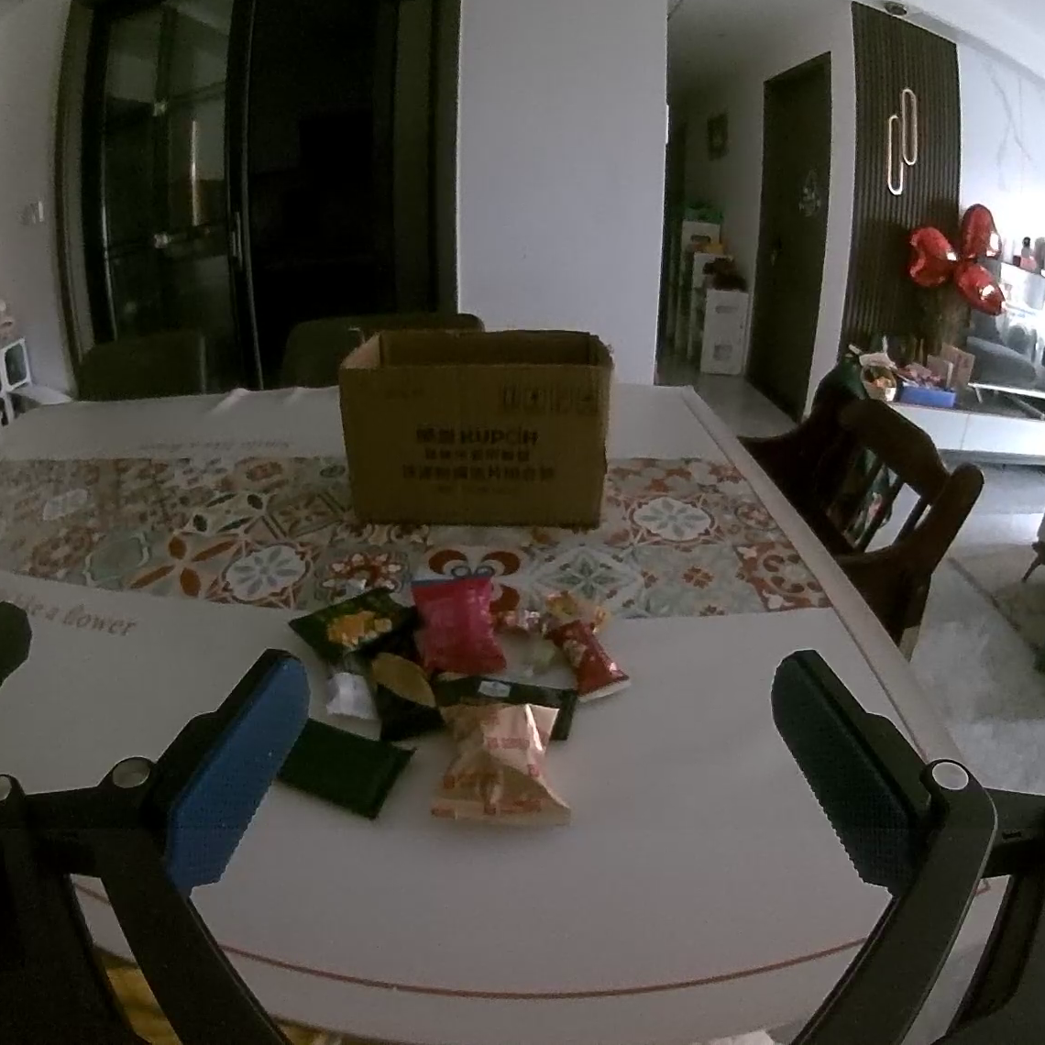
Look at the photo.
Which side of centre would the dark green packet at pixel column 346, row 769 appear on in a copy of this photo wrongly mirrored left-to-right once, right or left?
right

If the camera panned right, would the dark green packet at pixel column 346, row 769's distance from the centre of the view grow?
yes

